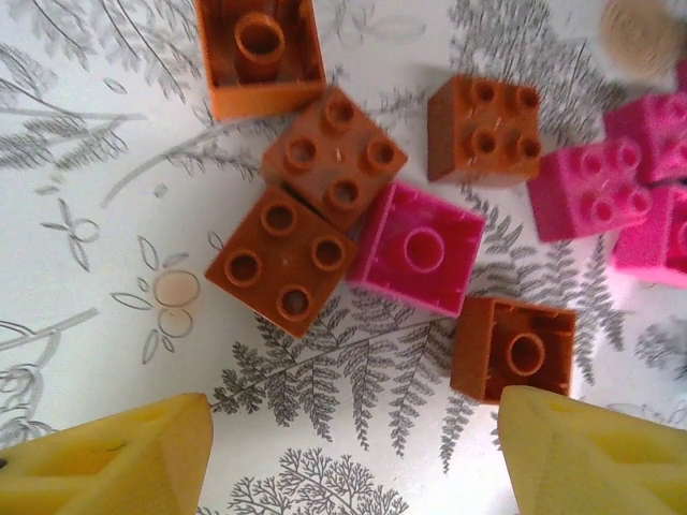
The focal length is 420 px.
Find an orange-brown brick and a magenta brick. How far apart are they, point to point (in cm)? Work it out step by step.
Orange-brown brick: pixel (483, 120), depth ≈ 13.3 cm
Magenta brick: pixel (419, 244), depth ≈ 12.5 cm
Offset in the image plane ≈ 4.5 cm
Depth offset = 13.3 − 12.5 = 0.8 cm
Straight-line distance = √(offset in the image plane² + depth offset²) = √(4.5² + 0.8²) = 4.6 cm
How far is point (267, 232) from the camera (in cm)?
11.2
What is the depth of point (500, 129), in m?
0.13
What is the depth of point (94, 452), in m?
0.07
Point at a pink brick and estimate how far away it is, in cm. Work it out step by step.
Position in the image: (655, 120)
Opposite edges: (644, 97), (653, 182)
Span in the image = √((653 − 644)² + (182 − 97)²) = 85 px
Actual span ≈ 3.2 cm
Distance = focal length × actual span / span in the image = 420 × 3.2 / 85 = 15.8 cm
